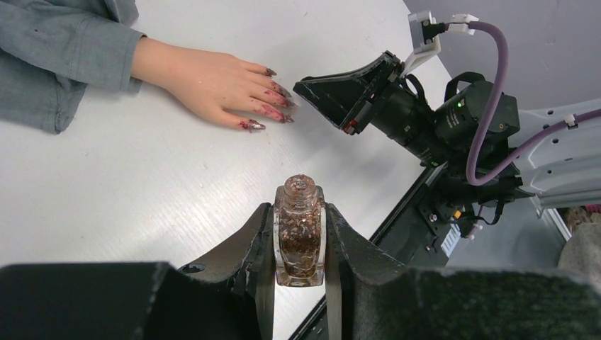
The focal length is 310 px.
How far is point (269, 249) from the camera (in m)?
0.101
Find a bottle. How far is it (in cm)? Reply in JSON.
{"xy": [299, 205], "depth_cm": 12.1}
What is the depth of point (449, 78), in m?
0.698
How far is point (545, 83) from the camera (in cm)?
62.6
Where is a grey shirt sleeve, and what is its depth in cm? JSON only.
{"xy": [67, 46], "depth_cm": 27.9}
